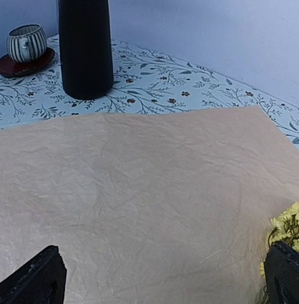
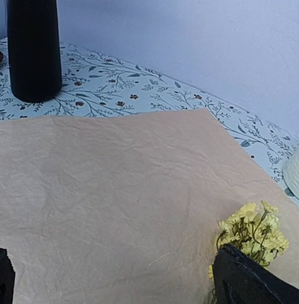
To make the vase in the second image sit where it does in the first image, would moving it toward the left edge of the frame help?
No
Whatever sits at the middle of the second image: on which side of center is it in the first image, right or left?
Right
